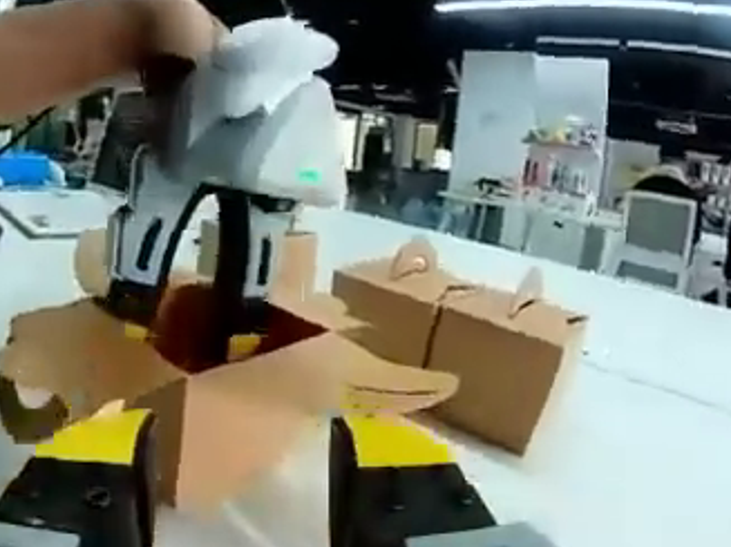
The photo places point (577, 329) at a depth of 31.6 centimeters.
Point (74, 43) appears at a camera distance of 20.4 centimeters.
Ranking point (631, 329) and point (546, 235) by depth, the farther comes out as point (546, 235).
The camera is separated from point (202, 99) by 17.4 centimeters.
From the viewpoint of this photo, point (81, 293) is 42.0 centimeters away.
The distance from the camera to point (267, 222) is 24.3 centimeters.
